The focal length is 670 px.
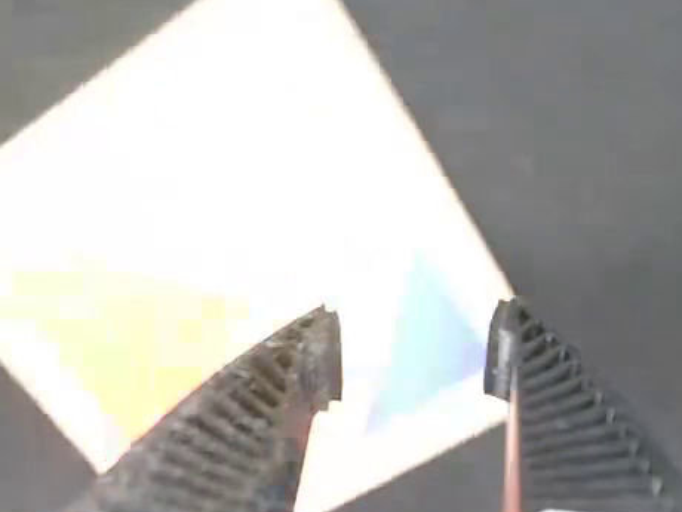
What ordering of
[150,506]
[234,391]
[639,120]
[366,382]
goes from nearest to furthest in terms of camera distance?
[150,506], [234,391], [639,120], [366,382]

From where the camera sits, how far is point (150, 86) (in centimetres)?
16.6

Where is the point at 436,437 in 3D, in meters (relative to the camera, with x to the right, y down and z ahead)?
(0.027, 0.052, 0.191)

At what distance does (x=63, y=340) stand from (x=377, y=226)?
89 millimetres

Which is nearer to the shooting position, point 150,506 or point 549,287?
point 150,506

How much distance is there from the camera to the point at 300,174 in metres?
0.170

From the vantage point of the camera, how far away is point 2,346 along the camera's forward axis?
0.614 ft

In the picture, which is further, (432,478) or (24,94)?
(432,478)

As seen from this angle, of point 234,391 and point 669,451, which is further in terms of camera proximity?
point 669,451

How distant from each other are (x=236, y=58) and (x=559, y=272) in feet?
0.326

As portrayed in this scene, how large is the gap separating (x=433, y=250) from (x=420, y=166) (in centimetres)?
2.2

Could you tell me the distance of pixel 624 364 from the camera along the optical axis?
18.4 cm

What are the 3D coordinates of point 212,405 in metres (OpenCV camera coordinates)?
(-0.019, 0.023, 0.104)

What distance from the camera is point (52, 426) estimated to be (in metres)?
0.195

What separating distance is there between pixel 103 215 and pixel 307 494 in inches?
3.80

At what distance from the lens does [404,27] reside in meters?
0.160

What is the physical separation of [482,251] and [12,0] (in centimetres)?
12.7

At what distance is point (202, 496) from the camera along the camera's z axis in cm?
8.8

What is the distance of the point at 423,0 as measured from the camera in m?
0.158

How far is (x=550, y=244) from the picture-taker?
0.572 ft

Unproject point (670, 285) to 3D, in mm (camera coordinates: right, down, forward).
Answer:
(90, 8, 176)

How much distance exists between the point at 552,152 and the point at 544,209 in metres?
0.015

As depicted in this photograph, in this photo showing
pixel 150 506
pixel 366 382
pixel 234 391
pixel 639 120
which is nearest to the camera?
pixel 150 506
